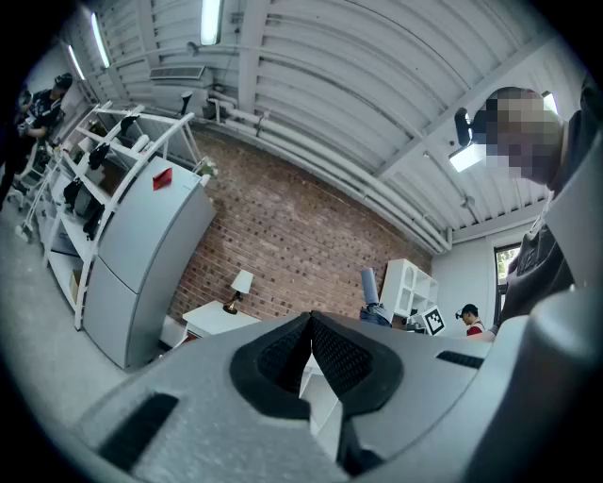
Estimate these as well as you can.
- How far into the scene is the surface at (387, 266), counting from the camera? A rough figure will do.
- 176cm.
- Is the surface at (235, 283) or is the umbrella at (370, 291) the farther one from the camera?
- The surface at (235, 283).
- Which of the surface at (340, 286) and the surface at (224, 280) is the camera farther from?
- The surface at (340, 286).
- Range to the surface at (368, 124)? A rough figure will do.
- 117cm.
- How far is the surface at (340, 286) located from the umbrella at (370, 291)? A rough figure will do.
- 126cm.
